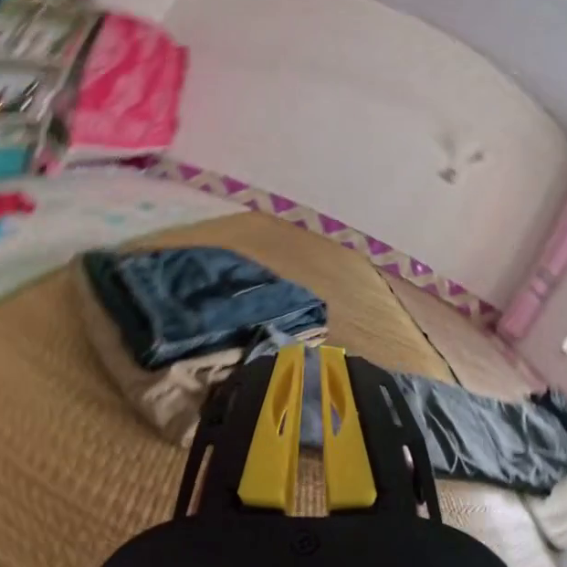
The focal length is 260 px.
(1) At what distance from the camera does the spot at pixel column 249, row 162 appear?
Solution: 215 cm
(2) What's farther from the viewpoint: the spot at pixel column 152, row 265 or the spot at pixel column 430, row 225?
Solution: the spot at pixel column 430, row 225
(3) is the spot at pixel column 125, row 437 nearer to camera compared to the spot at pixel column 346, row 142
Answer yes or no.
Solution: yes
